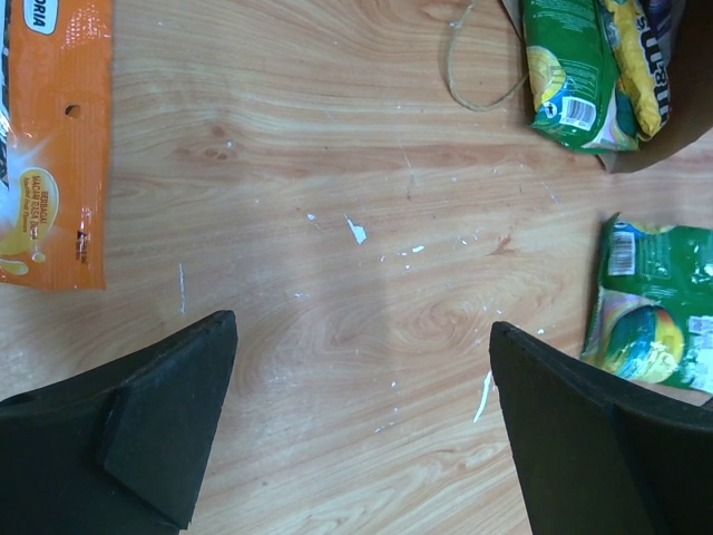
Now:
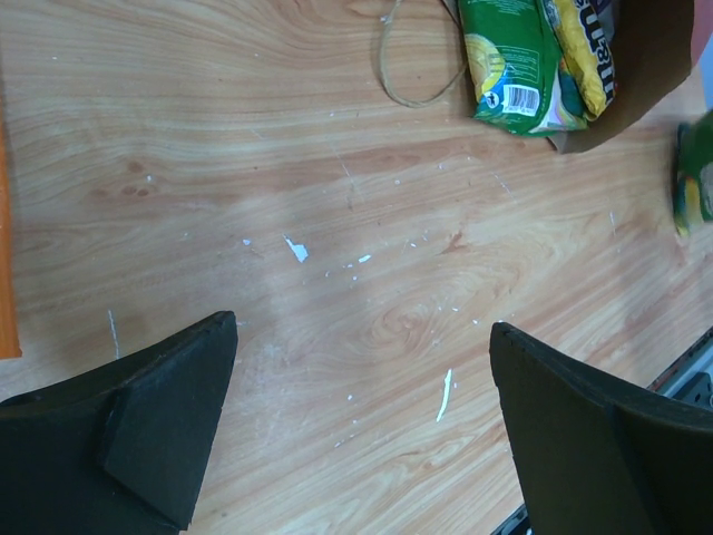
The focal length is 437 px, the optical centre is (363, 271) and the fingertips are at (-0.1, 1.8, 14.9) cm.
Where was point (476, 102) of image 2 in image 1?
[534, 111]
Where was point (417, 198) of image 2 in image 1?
[471, 198]
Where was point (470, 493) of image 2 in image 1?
[502, 501]
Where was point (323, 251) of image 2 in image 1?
[381, 236]
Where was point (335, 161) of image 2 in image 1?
[398, 151]
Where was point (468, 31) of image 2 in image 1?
[531, 43]
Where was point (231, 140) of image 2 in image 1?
[305, 119]
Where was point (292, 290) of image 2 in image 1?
[348, 269]
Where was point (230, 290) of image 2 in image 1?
[292, 260]
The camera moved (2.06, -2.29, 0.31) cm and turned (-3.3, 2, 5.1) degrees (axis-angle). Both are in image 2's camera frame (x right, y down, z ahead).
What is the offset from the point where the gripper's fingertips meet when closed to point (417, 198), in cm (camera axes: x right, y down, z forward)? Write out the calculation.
In image 1: (471, 198)
Lens distortion: small
Without the rotation = (471, 198) rotated by (3.3, -2, -5.1) degrees = (448, 164)
Parallax in y = 164 - 198 = -34 px
Pixels from centre = 164 - 271 = -107 px
Depth = (focal length × move down - pixels from centre × move ahead) / parallax = (437 × (-2.29) - (-107) × 0.31) / (-34) = (-1000.73 - (-33.17)) / (-34) = -967.56 / (-34) = 28.5 cm
Right of the camera = (x - centre x) × depth / focal length = (417 - 363) × 28.5 / 437 = 3.5 cm
Down from the camera = (y - centre y) × depth / focal length = (198 - 271) × 28.5 / 437 = -4.8 cm
From the fingertips = (right, down, depth) - fingertips = (3.5, -4.8, 28.5) - (-0.1, 1.8, 14.9) = (3.6, -6.6, 13.6) cm
Would closing now pinch that exact spot? no
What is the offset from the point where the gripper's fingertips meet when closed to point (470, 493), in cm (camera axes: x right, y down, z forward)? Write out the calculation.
In image 1: (502, 501)
Lens distortion: small
Without the rotation = (502, 501) rotated by (3.3, -2, -5.1) degrees = (500, 456)
Parallax in y = 456 - 493 = -37 px
Pixels from centre = 456 - 271 = 185 px
Depth = (focal length × move down - pixels from centre × move ahead) / parallax = (437 × (-2.29) - 185 × 0.31) / (-37) = (-1000.73 - 57.35) / (-37) = -1058.08 / (-37) = 28.6 cm
Right of the camera ≈ 7.1 cm
Down from the camera ≈ 14.7 cm
From the fingertips = (right, down, depth) - fingertips = (7.1, 14.7, 28.6) - (-0.1, 1.8, 14.9) = (7.2, 12.9, 13.7) cm
Would closing now pinch that exact spot? no
